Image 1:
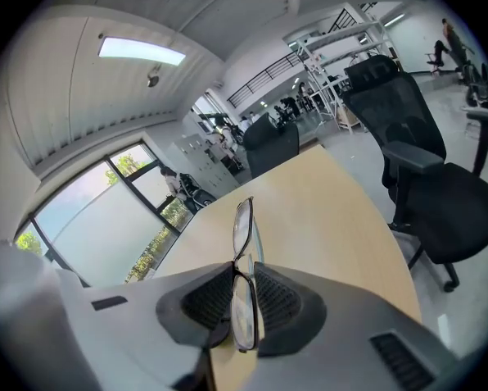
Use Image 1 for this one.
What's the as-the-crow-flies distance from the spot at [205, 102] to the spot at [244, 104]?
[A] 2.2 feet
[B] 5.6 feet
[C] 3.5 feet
[B]
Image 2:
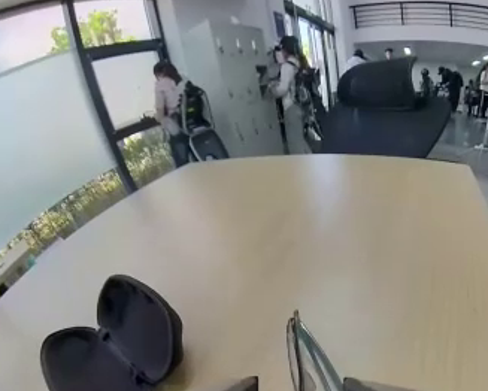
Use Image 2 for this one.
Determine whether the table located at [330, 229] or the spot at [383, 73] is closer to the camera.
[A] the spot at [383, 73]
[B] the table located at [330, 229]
[B]
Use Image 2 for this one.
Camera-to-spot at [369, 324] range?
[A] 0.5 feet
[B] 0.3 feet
[A]
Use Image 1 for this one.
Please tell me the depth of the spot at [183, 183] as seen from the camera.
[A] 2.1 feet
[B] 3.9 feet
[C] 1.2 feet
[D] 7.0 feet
[D]
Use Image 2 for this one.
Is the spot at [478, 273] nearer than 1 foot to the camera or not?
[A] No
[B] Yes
[B]
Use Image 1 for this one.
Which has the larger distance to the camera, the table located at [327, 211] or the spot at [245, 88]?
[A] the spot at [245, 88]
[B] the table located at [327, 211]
[A]
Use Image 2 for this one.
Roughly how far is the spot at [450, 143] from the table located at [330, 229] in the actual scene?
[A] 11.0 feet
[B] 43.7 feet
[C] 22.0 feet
[A]
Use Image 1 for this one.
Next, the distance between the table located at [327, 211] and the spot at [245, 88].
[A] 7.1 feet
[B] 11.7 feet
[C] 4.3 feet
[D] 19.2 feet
[D]
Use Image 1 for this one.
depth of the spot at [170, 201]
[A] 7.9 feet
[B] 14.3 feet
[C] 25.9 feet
[A]
